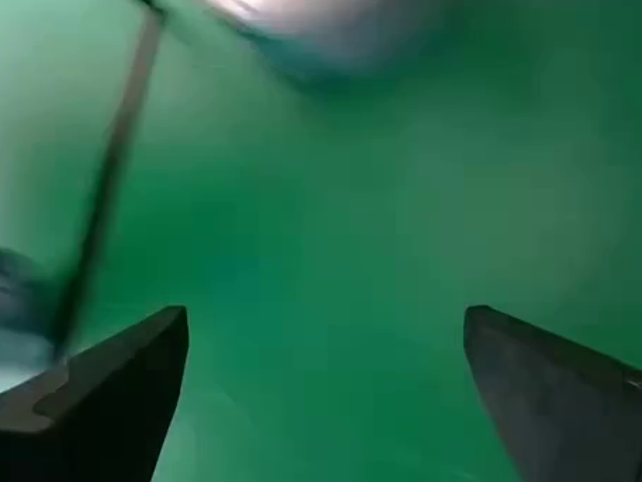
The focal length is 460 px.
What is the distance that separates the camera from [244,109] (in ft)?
0.560

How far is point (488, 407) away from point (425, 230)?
0.169 ft

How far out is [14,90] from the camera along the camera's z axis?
0.247m

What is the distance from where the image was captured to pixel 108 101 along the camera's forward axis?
0.681 feet

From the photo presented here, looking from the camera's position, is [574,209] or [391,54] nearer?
[574,209]

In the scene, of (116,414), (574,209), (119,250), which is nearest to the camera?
(116,414)

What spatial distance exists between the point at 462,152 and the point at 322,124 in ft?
0.155

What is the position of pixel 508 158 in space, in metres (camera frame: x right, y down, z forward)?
(0.050, -0.022, 0.128)

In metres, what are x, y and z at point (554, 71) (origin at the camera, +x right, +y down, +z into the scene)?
(0.062, -0.045, 0.127)

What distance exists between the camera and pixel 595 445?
0.231 feet

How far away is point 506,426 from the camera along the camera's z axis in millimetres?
93

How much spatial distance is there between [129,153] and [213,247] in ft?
0.219

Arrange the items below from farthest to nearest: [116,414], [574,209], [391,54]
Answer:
[391,54] > [574,209] > [116,414]

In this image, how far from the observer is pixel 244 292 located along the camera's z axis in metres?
0.156

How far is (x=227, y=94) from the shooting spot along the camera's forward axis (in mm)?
176

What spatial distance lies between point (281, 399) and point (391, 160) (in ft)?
0.266

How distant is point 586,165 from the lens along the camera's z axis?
12.0cm

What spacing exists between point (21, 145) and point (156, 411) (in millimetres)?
213

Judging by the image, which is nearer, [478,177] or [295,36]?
[478,177]

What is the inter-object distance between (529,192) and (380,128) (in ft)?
0.156

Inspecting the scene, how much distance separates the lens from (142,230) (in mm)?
182

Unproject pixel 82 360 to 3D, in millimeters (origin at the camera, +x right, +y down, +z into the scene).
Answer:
(-40, 20, 73)

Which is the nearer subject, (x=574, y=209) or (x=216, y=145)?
(x=574, y=209)
